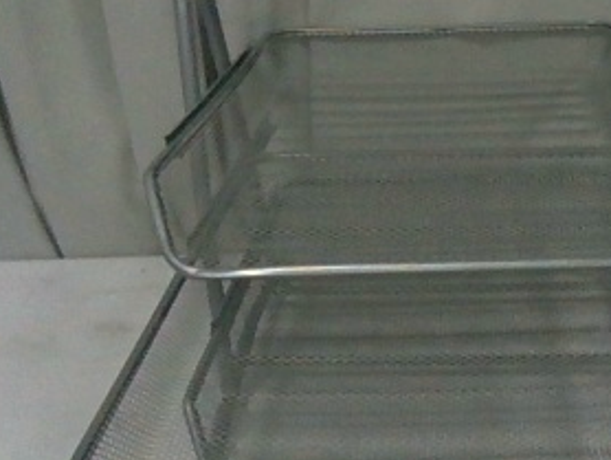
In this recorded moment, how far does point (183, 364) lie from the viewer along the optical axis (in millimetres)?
464

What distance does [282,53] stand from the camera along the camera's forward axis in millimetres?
683

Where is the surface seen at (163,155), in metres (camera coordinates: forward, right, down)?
(0.429, -0.065, -0.034)

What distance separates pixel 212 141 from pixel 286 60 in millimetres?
163

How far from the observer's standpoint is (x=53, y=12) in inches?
27.22

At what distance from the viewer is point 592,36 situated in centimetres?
64.9

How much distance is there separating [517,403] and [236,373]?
187 mm

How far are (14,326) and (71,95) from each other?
183 mm

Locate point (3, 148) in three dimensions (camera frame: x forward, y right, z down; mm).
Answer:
(738, -234, -61)

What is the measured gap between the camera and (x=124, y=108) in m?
0.712

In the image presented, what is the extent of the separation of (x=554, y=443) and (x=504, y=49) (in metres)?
0.312

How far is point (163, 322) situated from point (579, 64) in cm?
39.1

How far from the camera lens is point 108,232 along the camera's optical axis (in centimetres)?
77.2

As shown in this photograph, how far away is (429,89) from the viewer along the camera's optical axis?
2.270 feet

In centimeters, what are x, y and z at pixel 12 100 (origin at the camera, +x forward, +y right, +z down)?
(71.1, -21.8, -9.5)

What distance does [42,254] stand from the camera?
0.789 metres

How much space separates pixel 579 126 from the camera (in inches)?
27.00
